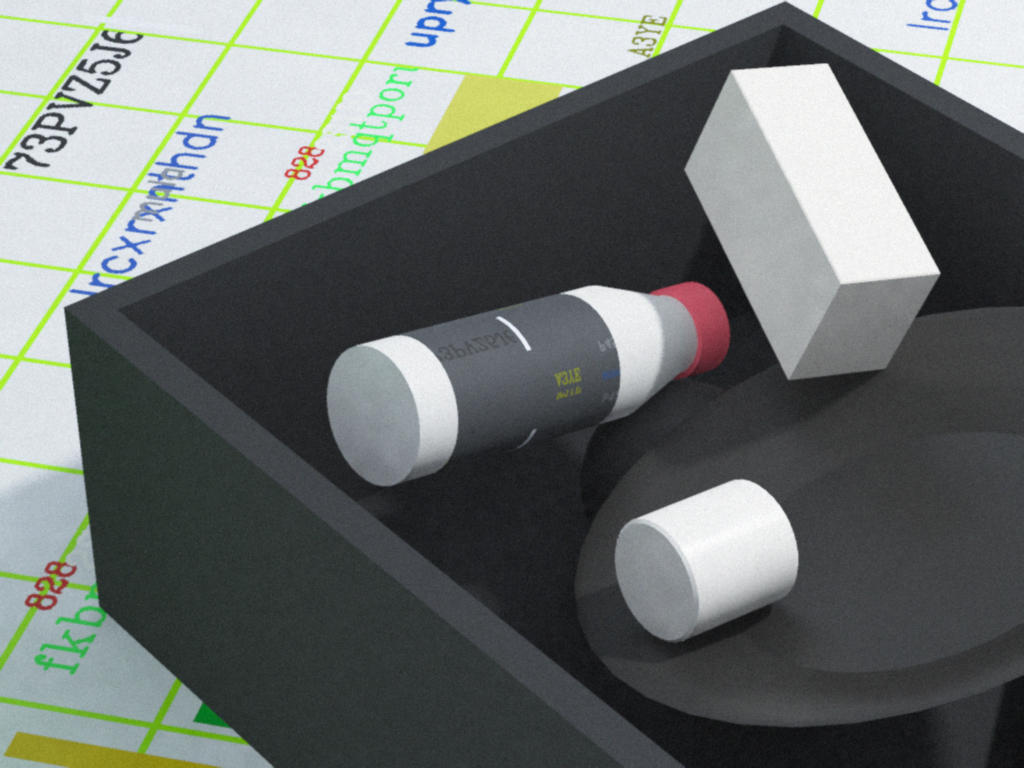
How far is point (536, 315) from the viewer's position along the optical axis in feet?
3.271

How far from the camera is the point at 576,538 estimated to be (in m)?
1.083

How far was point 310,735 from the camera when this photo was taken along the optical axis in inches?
38.06

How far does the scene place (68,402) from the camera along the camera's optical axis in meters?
1.156

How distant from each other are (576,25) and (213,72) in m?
0.156

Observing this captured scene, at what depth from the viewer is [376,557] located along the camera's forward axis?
0.890 metres

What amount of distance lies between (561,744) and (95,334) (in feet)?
0.739

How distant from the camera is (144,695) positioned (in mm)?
1026

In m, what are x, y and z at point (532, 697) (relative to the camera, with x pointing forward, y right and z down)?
(0.845, 0.005, 0.082)

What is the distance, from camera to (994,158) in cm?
106.4

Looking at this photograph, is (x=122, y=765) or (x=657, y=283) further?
(x=657, y=283)

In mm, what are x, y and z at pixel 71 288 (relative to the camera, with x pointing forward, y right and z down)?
(1215, -166, -36)

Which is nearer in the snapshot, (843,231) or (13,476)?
(843,231)

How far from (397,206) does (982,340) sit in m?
0.194

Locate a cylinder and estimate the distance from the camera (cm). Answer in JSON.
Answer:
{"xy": [706, 560], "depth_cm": 92.2}

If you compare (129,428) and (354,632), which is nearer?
(354,632)

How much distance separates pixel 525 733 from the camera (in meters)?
0.856

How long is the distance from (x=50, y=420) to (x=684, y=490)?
26.1 centimetres
